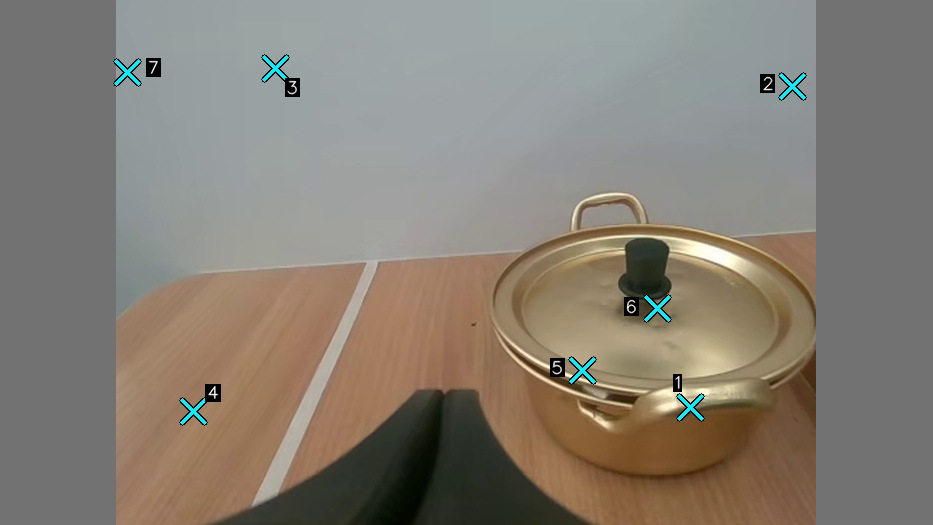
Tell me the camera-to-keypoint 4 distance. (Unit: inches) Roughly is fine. About 14 inches
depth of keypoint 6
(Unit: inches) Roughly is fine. About 10 inches
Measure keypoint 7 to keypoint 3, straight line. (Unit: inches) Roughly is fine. About 5 inches
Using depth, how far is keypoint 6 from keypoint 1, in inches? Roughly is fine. About 3 inches
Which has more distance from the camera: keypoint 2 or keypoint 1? Keypoint 2
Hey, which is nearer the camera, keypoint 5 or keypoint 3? Keypoint 5
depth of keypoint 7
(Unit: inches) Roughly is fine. About 18 inches
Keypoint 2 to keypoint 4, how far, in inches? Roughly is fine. About 20 inches
